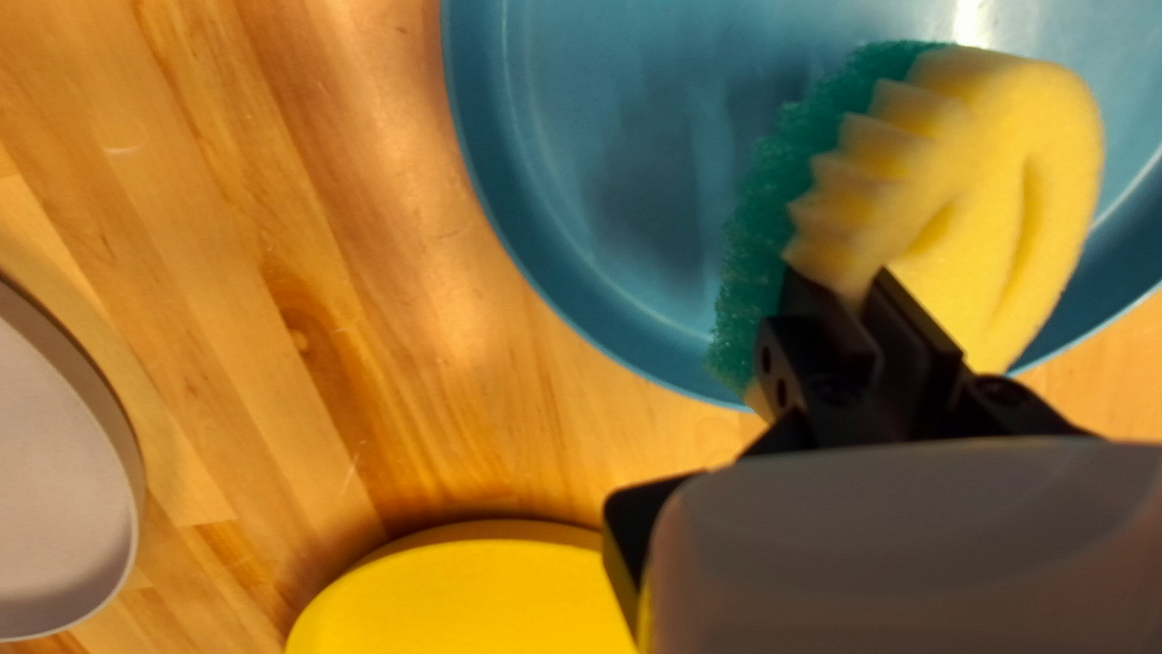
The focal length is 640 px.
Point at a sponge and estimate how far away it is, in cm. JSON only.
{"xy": [926, 175], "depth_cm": 13.2}
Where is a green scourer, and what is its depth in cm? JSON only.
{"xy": [760, 230], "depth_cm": 15.2}
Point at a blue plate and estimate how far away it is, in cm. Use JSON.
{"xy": [619, 96], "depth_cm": 21.1}
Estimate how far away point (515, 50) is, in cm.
20.4
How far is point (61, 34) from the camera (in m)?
0.212
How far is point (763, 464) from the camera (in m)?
0.078
